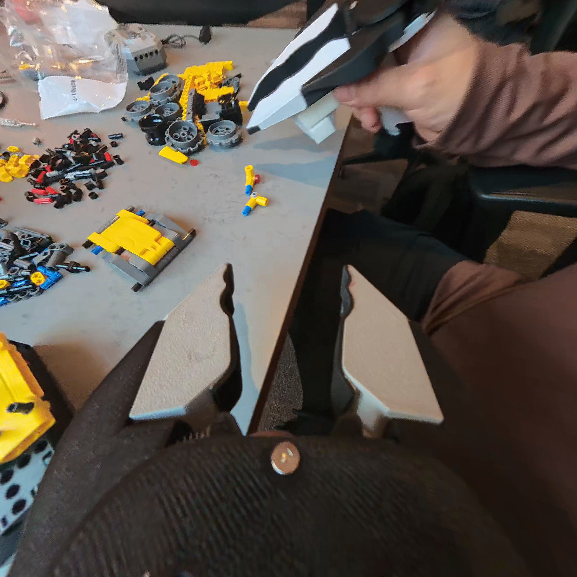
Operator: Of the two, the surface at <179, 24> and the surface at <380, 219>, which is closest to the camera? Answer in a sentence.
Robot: The surface at <380, 219> is closest.
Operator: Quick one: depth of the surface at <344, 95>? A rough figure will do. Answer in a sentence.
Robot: It's about 19 centimetres away.
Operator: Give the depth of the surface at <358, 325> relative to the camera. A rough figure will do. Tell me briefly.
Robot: Estimated at 9 centimetres.
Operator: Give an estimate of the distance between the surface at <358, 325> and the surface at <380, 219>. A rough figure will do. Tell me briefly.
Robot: Best guess: 28 centimetres.
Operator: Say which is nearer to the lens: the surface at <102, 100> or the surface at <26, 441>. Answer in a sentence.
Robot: The surface at <26, 441> is nearer the lens.
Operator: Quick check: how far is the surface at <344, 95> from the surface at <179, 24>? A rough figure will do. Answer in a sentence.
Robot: It comes to 58 centimetres.
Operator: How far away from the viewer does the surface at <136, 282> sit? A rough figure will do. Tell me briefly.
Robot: About 20 centimetres.
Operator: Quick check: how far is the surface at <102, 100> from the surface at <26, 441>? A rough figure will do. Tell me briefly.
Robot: 40 centimetres or so.
